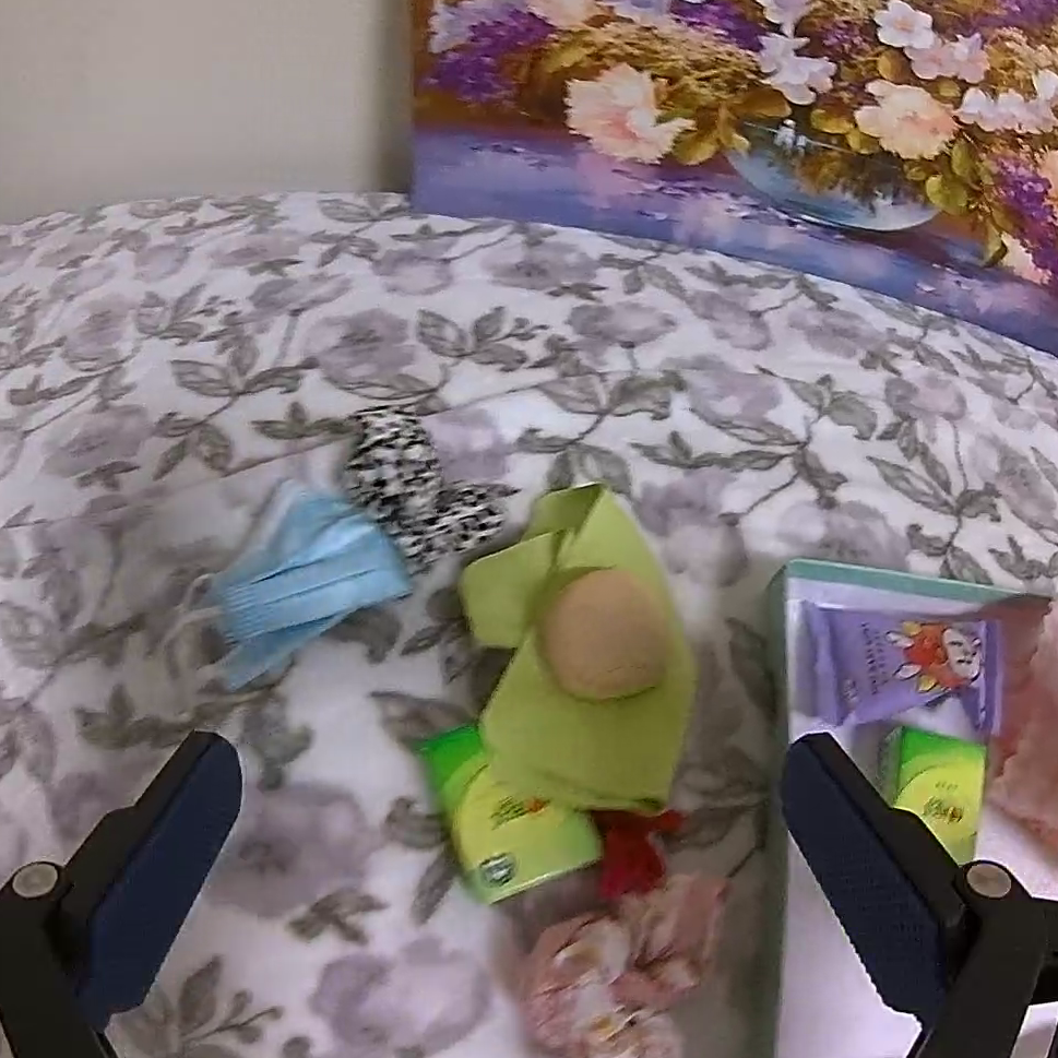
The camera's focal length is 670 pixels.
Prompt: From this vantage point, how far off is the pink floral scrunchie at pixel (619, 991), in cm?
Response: 18.4 cm or so.

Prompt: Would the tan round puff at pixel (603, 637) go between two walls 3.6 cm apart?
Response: no

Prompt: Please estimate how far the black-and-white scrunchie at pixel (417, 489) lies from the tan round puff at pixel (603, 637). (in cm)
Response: It's about 9.2 cm.

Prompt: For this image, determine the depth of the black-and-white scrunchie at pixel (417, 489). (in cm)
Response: The black-and-white scrunchie at pixel (417, 489) sits about 26.2 cm away.

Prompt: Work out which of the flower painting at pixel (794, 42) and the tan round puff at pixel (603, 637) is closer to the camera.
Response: It's the tan round puff.

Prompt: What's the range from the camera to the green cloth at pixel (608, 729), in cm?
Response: It's roughly 24.2 cm from the lens.

